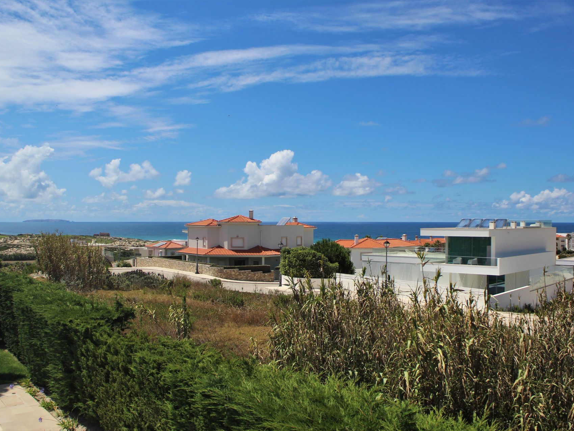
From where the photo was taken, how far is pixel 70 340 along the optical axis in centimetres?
750

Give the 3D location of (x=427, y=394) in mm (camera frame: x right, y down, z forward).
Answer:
(1513, 1925, 4703)

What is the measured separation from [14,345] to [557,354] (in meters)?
11.7

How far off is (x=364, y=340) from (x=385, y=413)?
2411 mm

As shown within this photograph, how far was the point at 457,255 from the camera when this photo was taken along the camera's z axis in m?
27.4

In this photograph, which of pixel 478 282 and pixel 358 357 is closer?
pixel 358 357

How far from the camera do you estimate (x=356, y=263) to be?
4158cm

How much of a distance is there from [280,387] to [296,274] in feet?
98.3

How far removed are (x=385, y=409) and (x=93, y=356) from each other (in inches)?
190

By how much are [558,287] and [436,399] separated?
2.46 meters

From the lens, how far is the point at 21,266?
96.4ft

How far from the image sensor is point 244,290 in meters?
29.4

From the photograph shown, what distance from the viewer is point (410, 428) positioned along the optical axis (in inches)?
132

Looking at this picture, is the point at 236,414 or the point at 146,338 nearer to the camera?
the point at 236,414

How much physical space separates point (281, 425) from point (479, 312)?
3.02 metres

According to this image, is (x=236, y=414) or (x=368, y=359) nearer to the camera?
(x=236, y=414)

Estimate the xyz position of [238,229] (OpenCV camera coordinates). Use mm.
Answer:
(-4634, 1396, 42337)

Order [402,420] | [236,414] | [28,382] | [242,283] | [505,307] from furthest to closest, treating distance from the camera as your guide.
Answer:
1. [242,283]
2. [505,307]
3. [28,382]
4. [236,414]
5. [402,420]

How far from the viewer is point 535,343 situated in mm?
4835

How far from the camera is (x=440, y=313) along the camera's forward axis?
5.15 metres

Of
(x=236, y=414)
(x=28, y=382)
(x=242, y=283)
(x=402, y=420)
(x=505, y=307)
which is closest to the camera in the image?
(x=402, y=420)

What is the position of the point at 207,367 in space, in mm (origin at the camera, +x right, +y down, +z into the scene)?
(-858, 1650, 4782)

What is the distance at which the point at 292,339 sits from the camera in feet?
22.3
